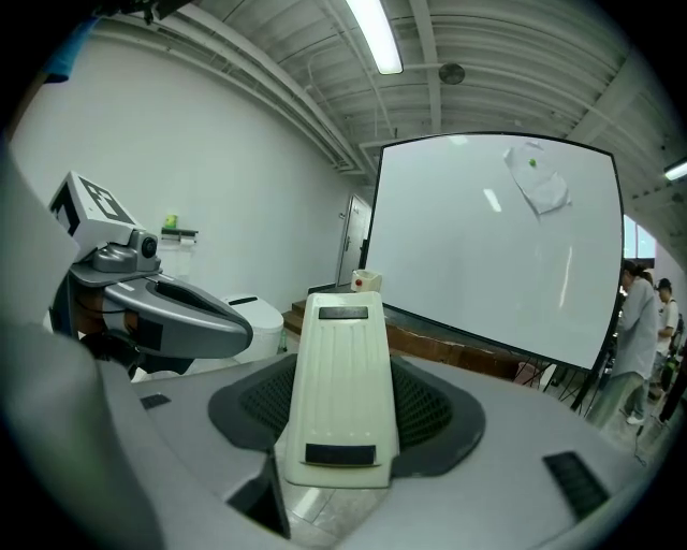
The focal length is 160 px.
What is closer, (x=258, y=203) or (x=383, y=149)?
(x=383, y=149)

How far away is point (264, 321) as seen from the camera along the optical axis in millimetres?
1197

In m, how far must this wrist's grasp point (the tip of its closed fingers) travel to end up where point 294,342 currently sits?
1.971

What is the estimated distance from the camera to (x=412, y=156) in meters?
0.695

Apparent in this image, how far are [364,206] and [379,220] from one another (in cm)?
327.1

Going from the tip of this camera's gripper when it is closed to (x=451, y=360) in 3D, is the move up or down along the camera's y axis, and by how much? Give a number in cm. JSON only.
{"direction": "down", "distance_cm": 94.6}

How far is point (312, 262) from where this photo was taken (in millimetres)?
2661

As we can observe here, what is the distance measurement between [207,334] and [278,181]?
2131 millimetres

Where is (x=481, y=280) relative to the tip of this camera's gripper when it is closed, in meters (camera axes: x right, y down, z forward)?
(0.544, -0.031, 0.422)

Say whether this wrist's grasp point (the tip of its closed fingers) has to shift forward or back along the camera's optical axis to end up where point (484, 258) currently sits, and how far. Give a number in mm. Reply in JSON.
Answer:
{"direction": "forward", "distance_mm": 413}

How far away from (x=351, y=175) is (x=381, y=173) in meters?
2.732

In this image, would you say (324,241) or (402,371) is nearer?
(402,371)

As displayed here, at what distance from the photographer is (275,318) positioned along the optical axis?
1304 millimetres

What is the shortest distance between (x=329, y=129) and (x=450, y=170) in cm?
184.9

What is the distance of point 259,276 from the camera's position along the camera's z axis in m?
1.809

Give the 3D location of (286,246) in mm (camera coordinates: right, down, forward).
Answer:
(-780, -386, 2089)

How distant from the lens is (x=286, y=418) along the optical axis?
0.228ft

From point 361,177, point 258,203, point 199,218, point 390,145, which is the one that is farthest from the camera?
point 361,177

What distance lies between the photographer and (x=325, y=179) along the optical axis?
8.092ft

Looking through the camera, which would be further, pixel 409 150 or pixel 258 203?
pixel 258 203

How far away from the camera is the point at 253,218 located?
1584mm

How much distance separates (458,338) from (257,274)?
8.315 ft

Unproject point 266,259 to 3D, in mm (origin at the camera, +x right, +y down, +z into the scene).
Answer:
(-939, -193, 1853)

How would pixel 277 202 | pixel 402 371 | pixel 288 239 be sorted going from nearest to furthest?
1. pixel 402 371
2. pixel 277 202
3. pixel 288 239

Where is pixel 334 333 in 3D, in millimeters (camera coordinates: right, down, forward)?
(-6, 35, 95)

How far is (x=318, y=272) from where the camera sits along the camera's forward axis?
284.8cm

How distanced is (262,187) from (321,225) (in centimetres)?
120.7
